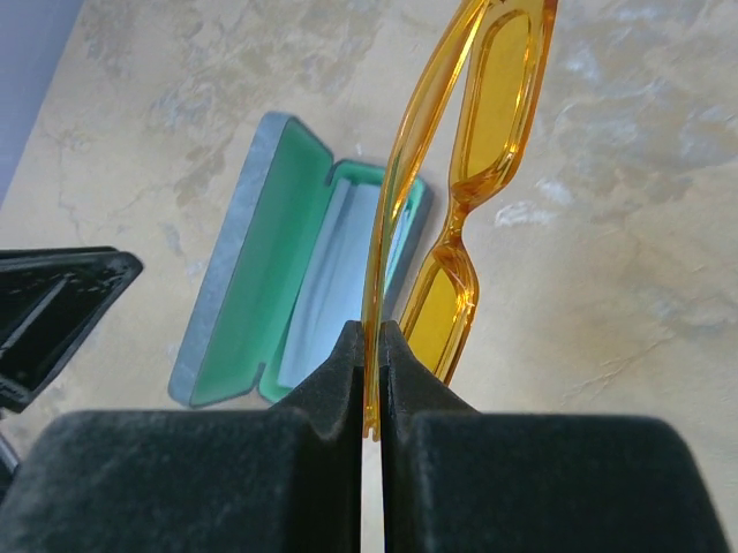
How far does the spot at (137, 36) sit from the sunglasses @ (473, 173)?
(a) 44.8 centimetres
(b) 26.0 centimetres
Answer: (a) 44.8 centimetres
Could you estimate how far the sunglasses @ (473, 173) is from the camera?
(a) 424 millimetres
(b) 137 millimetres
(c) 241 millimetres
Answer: (b) 137 millimetres
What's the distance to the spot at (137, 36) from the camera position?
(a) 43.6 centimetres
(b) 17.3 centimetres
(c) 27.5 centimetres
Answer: (a) 43.6 centimetres
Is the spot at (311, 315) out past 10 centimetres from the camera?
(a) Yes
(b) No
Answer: (a) Yes
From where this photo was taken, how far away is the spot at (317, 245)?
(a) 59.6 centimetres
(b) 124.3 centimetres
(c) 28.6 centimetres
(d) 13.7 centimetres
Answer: (c) 28.6 centimetres
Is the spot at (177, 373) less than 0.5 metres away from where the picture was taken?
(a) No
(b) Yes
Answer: (b) Yes
